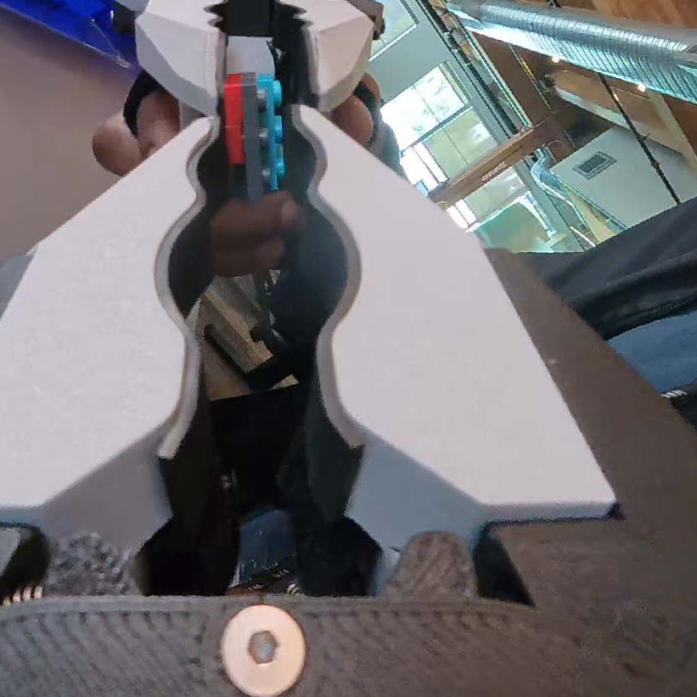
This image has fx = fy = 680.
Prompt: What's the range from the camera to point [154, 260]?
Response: approx. 3.5 inches

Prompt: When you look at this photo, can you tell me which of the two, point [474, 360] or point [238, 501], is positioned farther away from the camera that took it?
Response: point [238, 501]

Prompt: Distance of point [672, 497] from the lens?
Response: approx. 2.9 inches

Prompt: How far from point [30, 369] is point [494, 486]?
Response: approx. 2.0 inches

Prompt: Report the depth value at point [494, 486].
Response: approx. 2.9 inches

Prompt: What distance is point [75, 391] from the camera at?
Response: approx. 2.9 inches

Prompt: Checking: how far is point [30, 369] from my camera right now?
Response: approx. 3.0 inches

